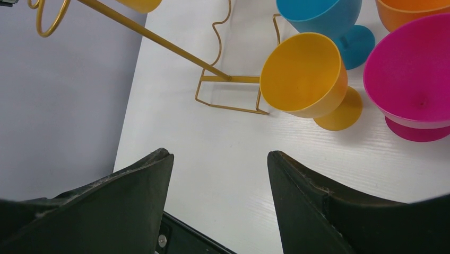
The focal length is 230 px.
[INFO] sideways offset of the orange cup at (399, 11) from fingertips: right by 6 inches
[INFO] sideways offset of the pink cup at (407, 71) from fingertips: right by 7 inches
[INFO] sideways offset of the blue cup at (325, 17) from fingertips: right by 4 inches
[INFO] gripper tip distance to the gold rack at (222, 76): 12 inches
